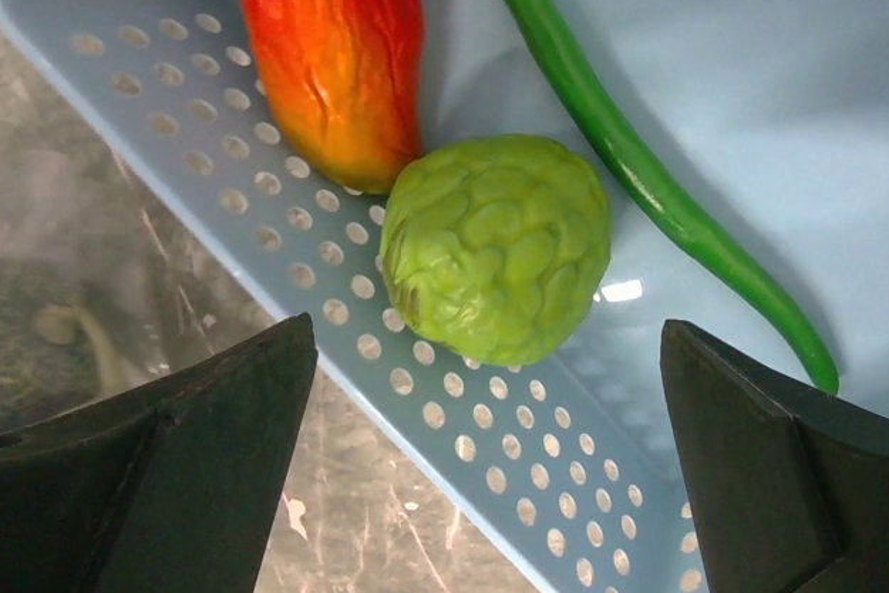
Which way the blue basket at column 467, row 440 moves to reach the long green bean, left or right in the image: right.
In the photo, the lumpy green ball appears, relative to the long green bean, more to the left.
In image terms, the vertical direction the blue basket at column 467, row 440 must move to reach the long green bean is up.
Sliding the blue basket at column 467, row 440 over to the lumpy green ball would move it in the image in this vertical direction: up.
